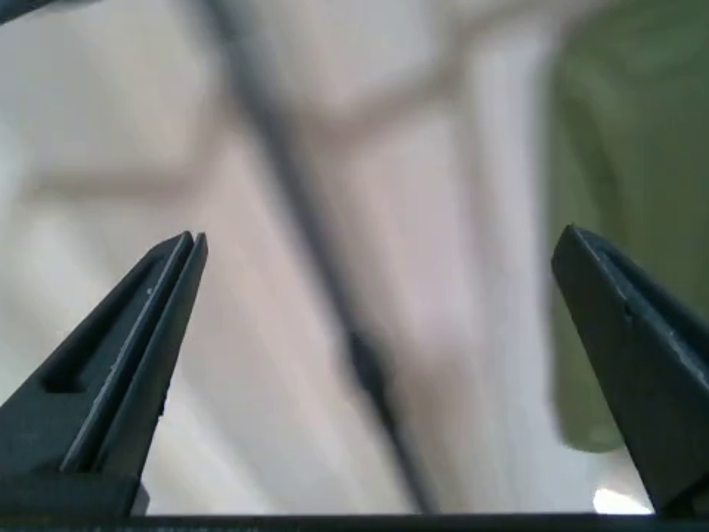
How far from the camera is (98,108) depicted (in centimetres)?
36.8

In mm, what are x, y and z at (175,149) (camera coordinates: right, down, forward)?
(-149, -97, 391)

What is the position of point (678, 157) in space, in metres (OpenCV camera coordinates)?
(0.248, -0.083, 0.369)

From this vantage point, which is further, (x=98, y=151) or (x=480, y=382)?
(x=480, y=382)

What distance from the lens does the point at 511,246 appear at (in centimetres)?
48.8

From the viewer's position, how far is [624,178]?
1.316ft

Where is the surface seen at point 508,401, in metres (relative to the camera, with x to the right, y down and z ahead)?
(0.199, 0.175, 0.625)

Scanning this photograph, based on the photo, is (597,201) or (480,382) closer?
(597,201)

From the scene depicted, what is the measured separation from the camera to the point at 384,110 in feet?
1.464

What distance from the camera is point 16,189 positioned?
0.380 m

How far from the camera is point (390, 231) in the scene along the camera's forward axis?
20.14 inches

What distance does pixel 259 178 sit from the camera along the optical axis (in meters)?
0.393

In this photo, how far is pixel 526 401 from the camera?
1.999 ft

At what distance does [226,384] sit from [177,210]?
0.201 m

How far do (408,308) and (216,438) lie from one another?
0.268 m

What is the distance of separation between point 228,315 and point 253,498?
28.2cm

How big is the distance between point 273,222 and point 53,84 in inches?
7.69

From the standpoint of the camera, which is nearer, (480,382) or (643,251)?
(643,251)

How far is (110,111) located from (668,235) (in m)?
0.470

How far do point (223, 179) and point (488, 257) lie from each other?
28.3 centimetres

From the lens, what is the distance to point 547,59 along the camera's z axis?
39.0cm
